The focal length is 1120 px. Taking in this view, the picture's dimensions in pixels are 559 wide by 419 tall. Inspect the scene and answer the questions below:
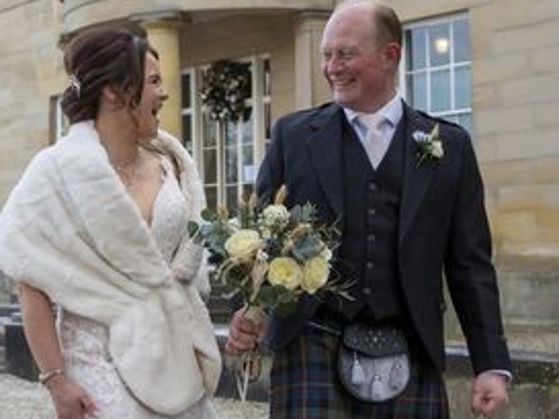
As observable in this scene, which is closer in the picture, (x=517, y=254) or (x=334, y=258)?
(x=334, y=258)

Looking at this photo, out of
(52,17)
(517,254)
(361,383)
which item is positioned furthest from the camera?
(52,17)

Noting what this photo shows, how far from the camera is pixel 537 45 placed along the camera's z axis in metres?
11.9

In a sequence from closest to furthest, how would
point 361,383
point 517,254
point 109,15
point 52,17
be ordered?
point 361,383
point 517,254
point 109,15
point 52,17

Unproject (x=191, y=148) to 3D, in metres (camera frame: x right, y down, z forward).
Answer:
(-1.31, -0.91, 16.96)

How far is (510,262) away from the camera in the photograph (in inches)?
472

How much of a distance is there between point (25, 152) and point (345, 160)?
17.9 m

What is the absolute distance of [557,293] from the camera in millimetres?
11463

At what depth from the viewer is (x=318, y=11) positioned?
13.8 metres

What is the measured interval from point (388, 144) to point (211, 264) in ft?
1.88

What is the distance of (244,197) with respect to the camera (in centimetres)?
314

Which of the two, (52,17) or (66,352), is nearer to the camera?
(66,352)

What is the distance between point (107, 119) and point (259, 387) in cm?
645

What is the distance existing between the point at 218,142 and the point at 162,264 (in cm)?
1374

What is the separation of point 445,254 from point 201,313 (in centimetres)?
68

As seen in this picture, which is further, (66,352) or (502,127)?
(502,127)

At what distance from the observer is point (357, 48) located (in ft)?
9.50

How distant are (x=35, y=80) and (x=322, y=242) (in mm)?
18117

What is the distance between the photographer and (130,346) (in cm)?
280

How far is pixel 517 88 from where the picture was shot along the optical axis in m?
12.0

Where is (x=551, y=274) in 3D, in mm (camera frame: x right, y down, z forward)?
(2859, 682, 11545)

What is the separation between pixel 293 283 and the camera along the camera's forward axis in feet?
8.71

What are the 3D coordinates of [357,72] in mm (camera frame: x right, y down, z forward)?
(202, -353, 2915)
